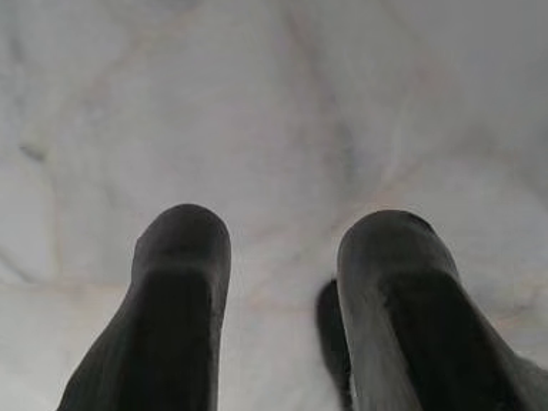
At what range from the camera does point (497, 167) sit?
62.8 centimetres

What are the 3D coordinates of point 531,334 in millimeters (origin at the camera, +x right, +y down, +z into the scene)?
(272, 137, 621)

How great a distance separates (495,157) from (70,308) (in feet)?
1.604

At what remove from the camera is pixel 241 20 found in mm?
637

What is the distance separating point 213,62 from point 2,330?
379 mm

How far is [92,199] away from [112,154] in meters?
0.054

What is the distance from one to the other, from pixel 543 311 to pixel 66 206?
20.72 inches

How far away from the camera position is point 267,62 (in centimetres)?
63.5

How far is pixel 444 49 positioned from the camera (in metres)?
0.633

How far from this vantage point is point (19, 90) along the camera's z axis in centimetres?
63.9

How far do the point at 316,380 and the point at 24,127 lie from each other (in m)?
0.425

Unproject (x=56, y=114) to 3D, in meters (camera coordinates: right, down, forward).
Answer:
(-0.244, -0.101, 0.636)

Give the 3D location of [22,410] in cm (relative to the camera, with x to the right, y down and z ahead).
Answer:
(-27.9, 22.7, 62.0)

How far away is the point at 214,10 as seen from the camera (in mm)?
638

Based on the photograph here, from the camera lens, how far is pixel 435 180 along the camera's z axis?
627 mm

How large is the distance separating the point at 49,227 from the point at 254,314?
247 mm

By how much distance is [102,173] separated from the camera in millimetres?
631

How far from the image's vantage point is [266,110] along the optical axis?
63.2 cm
